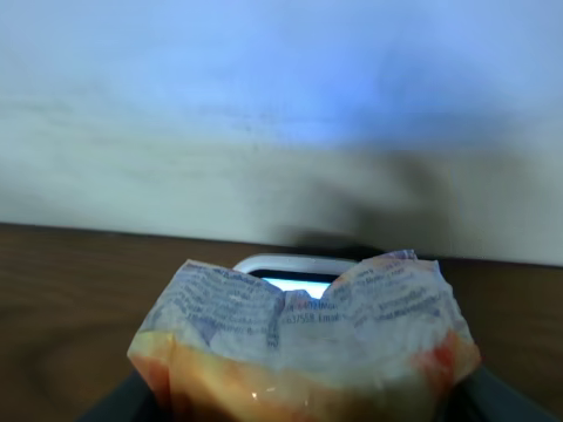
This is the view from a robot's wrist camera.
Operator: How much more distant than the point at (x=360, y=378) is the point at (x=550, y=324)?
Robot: 19.6 cm
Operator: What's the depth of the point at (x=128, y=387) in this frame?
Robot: 6.5 cm
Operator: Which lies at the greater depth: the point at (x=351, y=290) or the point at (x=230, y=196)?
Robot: the point at (x=230, y=196)
